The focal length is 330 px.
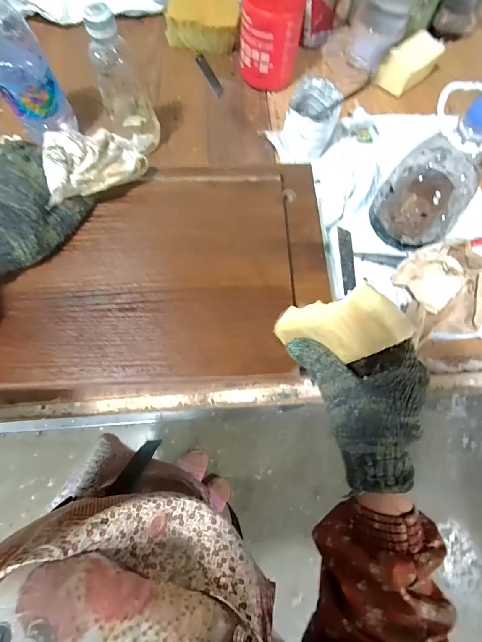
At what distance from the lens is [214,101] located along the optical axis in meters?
0.513

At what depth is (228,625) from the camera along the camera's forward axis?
198mm

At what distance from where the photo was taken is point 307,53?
54.6 centimetres

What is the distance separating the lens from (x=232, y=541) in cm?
26.0

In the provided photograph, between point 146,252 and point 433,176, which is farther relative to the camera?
point 433,176

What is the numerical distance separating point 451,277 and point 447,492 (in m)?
1.095

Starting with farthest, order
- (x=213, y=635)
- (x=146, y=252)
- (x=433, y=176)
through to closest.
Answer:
(x=433, y=176) → (x=146, y=252) → (x=213, y=635)

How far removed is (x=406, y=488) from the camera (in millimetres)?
233

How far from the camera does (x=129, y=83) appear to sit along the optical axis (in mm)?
386

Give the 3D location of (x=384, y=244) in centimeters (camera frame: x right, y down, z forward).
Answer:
(19.4, -10.4, 45.1)

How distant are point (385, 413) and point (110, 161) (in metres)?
0.301

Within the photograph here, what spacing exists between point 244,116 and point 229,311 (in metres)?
0.372

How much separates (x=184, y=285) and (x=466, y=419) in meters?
1.291

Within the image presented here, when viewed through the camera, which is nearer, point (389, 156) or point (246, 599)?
point (246, 599)

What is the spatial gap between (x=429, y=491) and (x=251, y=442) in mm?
659

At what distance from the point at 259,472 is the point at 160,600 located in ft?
3.332

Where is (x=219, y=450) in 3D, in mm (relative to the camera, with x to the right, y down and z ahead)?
(-74, 451, 1160)

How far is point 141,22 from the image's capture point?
55.0cm

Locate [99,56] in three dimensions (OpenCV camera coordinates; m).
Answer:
(-0.152, -0.285, 0.358)

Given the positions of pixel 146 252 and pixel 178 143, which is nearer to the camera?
pixel 146 252

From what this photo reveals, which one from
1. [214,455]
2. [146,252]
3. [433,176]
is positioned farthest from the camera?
[214,455]

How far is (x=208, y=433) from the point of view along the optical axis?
1.154m

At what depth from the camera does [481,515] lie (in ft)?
3.655
